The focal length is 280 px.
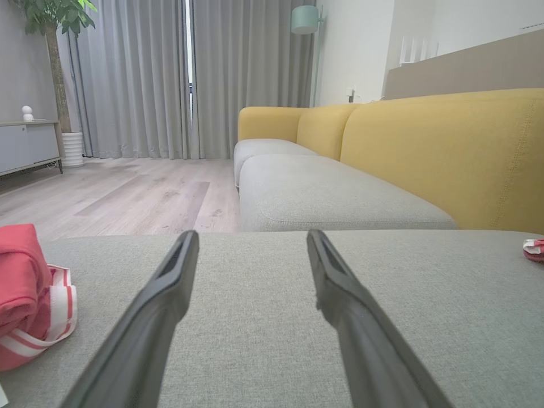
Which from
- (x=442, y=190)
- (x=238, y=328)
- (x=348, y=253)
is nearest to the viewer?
(x=238, y=328)

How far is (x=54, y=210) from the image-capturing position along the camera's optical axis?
1585mm

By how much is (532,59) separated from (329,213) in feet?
2.955

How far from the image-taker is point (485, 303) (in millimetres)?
317

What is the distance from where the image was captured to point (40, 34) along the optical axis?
2615mm

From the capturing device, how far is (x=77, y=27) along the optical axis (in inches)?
97.32

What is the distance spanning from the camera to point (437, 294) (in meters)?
0.327

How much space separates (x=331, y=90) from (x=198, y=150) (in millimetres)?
1810

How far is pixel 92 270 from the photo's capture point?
1.132ft

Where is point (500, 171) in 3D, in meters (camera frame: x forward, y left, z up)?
(0.715, -0.566, 0.081)

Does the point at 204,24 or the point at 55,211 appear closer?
the point at 55,211

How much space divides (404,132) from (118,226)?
141.1 centimetres

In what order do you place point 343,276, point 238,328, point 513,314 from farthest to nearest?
point 513,314, point 238,328, point 343,276

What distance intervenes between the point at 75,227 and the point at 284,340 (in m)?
1.529

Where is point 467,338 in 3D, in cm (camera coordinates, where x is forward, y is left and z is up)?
(26.7, -18.7, -12.9)

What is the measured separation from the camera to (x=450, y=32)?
1.669 meters

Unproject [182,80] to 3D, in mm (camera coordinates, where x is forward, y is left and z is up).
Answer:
(3399, 1102, 1532)

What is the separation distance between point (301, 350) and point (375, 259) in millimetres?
208

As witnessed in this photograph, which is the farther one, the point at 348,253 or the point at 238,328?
the point at 348,253

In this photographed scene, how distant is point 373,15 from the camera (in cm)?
200.3

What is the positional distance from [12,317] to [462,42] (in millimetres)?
2096

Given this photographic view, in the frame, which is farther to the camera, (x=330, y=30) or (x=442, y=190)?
(x=330, y=30)

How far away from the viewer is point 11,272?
183 millimetres
